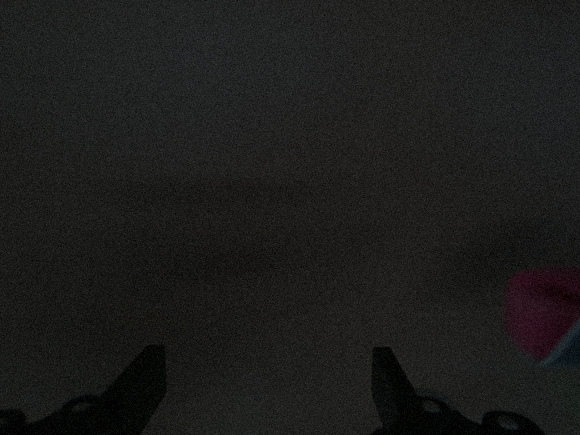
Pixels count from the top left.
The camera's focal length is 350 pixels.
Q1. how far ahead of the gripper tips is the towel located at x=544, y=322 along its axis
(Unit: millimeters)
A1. 208 mm

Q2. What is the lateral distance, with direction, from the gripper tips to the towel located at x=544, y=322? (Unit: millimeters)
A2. right by 282 mm

